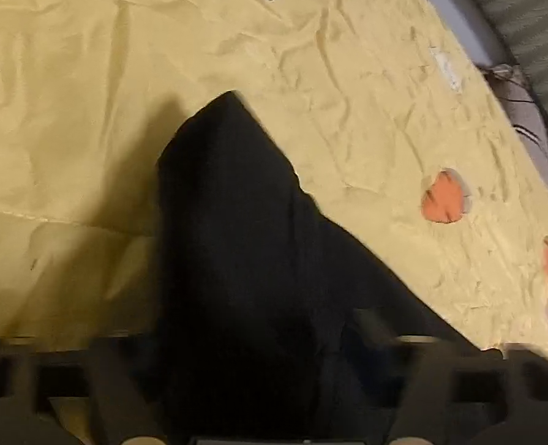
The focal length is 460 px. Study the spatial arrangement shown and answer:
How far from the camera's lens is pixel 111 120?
0.168 metres

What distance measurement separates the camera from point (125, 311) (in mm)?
146

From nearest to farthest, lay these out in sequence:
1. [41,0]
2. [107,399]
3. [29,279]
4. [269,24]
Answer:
[107,399], [29,279], [41,0], [269,24]

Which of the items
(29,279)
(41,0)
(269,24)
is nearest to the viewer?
(29,279)

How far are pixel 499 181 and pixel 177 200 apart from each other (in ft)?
1.597

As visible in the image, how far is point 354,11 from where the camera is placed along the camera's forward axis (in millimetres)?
377

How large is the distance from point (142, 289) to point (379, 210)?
0.181 m

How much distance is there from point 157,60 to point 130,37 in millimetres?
17

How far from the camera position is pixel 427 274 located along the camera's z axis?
1.016 ft

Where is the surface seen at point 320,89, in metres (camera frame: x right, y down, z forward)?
(0.030, -0.086, 0.286)

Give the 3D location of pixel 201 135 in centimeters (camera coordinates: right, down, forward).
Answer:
(-2.8, -3.3, 17.2)

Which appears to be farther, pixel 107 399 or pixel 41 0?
pixel 41 0

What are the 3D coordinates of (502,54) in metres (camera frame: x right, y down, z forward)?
(0.717, -0.522, 1.232)

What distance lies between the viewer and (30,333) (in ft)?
0.404

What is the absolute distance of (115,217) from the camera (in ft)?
0.515

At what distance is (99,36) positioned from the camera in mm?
175

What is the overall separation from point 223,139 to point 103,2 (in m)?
0.091

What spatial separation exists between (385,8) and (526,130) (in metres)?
0.801

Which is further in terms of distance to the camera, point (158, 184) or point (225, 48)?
point (225, 48)

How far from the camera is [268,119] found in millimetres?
239

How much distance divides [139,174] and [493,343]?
0.334 metres

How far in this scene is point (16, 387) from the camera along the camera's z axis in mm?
72
